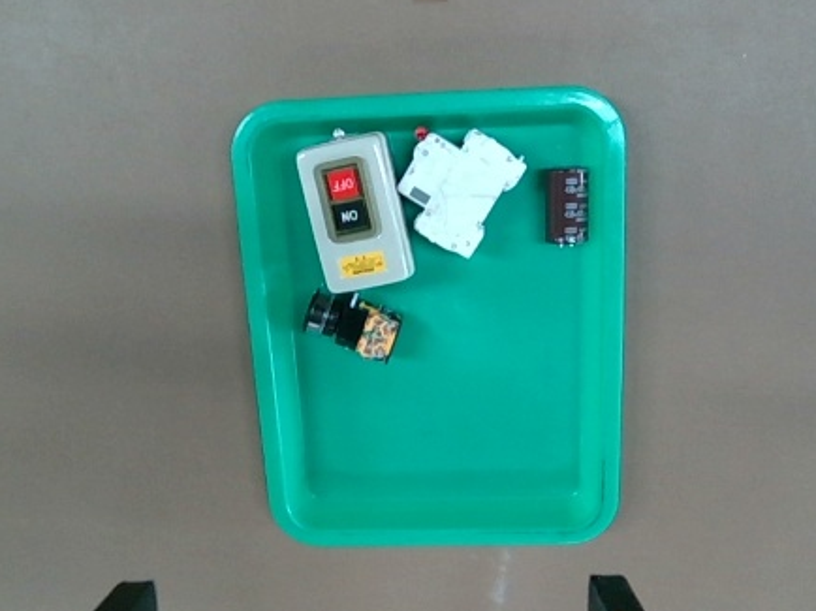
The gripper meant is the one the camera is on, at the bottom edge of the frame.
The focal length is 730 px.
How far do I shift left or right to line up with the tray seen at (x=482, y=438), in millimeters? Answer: 55 millimeters right.
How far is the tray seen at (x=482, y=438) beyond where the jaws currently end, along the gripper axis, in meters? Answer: 0.390 meters.
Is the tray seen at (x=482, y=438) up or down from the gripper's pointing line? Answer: Down.
